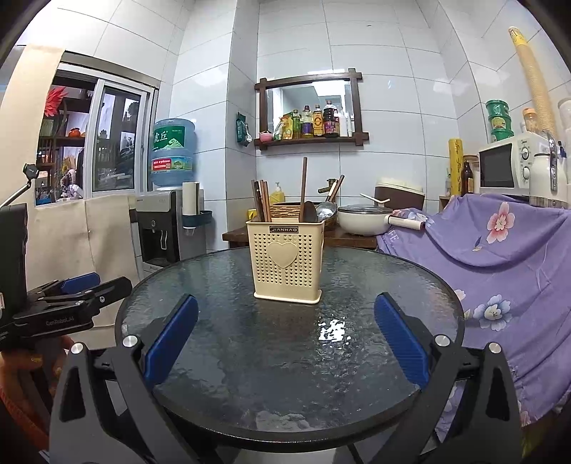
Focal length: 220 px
Distance (the surface at 141,190, the surface at 327,85) (centimetres) = 143.6
camera depth of the surface at 327,85 (centimetres) = 129.0
farther one between the surface at 190,219 and the surface at 398,316 = surface at 190,219
camera proximity the surface at 282,60 vs the surface at 257,376 = surface at 257,376
farther one between the surface at 439,215 and the surface at 141,190 = surface at 141,190
3D dist the surface at 439,215 to the surface at 190,219 (centimetres) = 131.4
